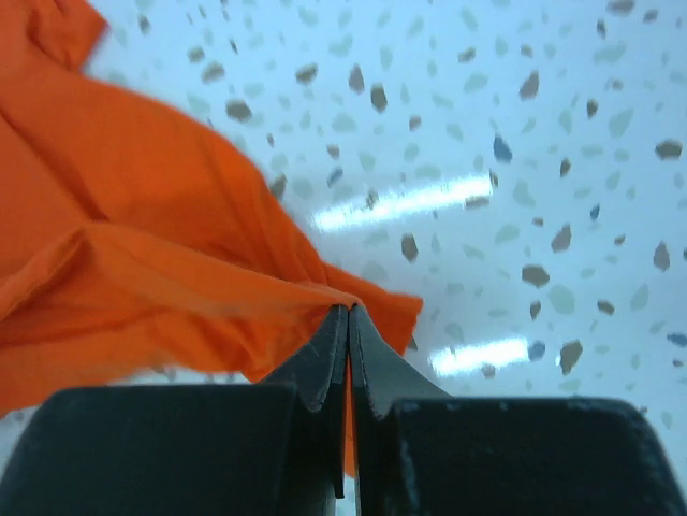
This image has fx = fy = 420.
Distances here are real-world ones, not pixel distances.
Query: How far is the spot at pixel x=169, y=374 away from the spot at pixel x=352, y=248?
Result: Close to 18.1 cm.
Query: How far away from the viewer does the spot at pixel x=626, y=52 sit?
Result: It's roughly 31.7 cm from the lens.
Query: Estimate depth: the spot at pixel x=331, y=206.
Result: 33.3 cm from the camera.
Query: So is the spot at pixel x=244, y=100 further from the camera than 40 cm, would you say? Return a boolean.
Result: false
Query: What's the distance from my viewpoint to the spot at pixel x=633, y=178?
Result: 31.7 cm from the camera.
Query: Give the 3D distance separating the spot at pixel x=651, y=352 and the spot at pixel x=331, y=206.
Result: Around 26.8 cm, point to point.
